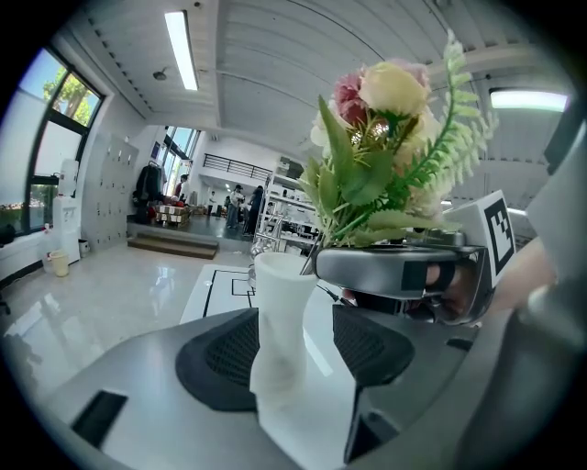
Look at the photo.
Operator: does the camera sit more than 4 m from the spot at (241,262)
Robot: No
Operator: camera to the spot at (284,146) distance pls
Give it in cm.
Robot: 294.1 cm
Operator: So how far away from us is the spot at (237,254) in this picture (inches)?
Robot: 114.5 in
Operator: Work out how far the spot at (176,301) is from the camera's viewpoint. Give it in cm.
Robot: 116.7 cm
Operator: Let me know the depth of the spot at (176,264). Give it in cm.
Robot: 179.7 cm
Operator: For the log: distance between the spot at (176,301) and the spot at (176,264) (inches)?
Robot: 36.0 in
